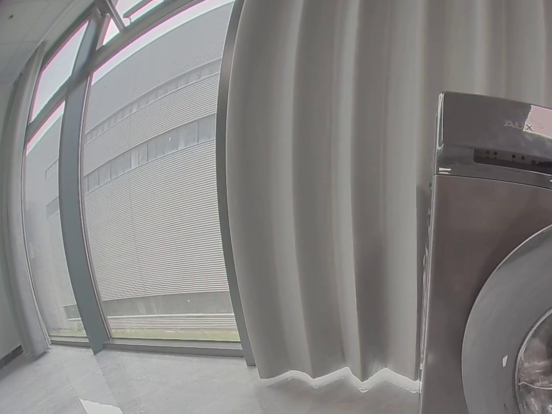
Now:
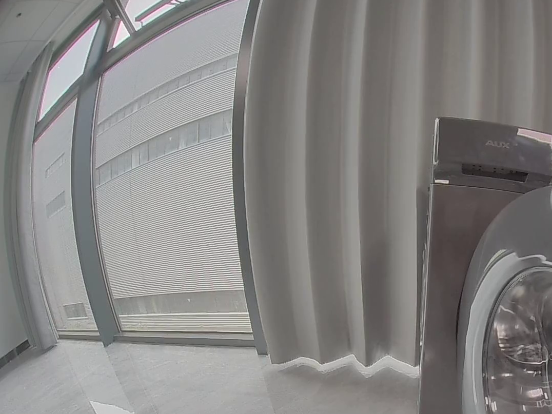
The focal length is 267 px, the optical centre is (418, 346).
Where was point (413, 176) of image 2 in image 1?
[412, 172]
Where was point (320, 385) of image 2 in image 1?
[312, 402]
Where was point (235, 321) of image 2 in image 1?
[230, 325]
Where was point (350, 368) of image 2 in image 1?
[344, 382]
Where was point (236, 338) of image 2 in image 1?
[225, 348]
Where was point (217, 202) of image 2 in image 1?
[201, 203]
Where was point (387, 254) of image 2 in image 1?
[383, 258]
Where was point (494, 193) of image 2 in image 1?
[515, 188]
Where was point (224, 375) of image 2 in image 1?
[211, 389]
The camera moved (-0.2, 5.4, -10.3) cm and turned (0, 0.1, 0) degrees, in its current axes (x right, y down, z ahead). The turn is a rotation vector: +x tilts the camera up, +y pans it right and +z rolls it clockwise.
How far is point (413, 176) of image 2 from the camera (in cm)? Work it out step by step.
In image 1: (412, 172)
Lens distortion: too large to triangulate
Depth by eye: about 84.9 cm
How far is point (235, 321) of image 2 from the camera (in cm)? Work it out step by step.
In image 1: (230, 325)
Lens distortion: too large to triangulate
Depth by eye: about 134.9 cm
